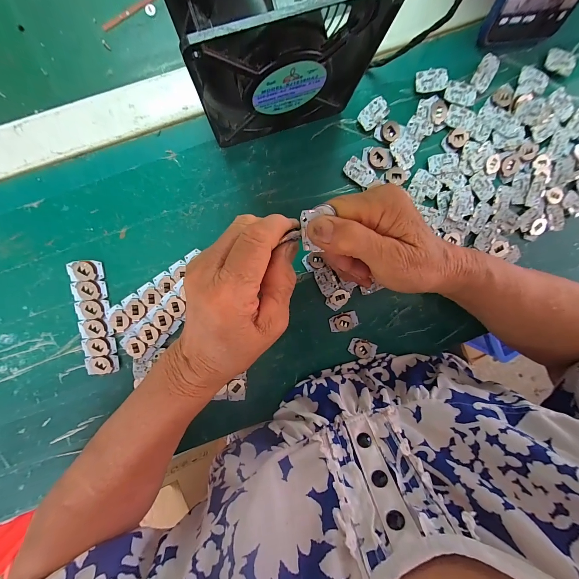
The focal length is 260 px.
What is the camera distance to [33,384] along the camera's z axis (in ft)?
0.844

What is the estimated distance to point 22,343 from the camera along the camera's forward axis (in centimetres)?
24.9

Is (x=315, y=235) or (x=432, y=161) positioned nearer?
(x=315, y=235)

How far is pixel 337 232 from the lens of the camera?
0.175 m

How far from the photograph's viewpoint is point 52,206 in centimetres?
23.3

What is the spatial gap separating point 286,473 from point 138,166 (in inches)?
11.44

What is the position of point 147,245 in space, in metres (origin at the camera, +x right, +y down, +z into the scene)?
(-0.132, -0.041, 0.245)

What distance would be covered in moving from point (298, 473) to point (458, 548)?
11.0cm

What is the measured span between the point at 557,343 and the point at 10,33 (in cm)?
54.0

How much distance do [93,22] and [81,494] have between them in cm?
38.6

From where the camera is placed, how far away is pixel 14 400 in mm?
255

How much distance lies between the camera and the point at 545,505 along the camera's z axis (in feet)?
0.514

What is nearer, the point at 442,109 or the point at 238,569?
the point at 238,569

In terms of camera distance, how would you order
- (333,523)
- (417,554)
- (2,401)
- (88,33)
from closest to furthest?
(417,554)
(333,523)
(88,33)
(2,401)

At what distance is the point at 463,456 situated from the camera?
0.194 m

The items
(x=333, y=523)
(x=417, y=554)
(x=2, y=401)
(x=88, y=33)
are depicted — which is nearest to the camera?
(x=417, y=554)

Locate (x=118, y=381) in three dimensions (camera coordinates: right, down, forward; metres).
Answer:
(-0.167, 0.090, 0.259)

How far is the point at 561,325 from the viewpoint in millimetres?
228

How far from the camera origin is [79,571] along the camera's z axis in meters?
0.192

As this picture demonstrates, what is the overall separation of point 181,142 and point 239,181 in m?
0.059

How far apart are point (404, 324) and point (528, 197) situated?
0.590ft

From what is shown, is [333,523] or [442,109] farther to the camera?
[442,109]

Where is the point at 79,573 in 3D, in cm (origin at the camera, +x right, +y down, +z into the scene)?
(-15.2, 20.5, 19.1)
